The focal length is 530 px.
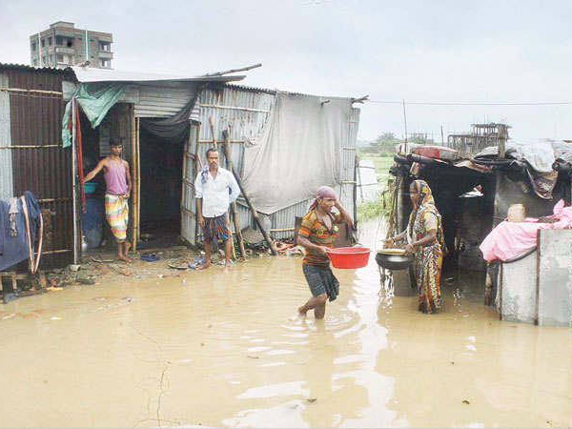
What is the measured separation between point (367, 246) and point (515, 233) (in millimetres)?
5368

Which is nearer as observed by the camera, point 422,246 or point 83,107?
point 422,246

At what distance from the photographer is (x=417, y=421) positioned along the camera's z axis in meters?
3.86

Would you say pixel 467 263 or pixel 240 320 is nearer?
pixel 240 320

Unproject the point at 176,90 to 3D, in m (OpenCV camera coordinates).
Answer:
(-1.90, -2.17, 9.43)

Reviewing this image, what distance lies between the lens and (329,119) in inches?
458

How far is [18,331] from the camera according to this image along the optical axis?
5.91 m

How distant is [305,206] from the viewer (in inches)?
459

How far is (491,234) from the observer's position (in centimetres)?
640

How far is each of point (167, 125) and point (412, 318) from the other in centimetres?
555

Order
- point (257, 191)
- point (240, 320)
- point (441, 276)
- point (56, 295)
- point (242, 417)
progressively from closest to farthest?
point (242, 417), point (240, 320), point (56, 295), point (441, 276), point (257, 191)

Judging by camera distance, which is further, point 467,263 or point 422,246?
point 467,263

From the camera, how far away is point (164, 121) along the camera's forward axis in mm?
9490

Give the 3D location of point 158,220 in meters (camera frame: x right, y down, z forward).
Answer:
(-3.07, 0.15, 13.11)

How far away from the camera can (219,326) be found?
609cm

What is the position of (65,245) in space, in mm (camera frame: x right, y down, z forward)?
(-3436, 484, 8574)

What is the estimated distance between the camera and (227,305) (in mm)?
6963

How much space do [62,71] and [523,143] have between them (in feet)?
22.1

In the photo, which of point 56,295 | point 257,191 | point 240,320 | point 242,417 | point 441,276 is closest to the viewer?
point 242,417

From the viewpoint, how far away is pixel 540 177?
672cm

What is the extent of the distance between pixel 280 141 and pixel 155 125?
262 centimetres

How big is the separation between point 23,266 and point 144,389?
14.7ft

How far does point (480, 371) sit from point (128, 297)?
183 inches
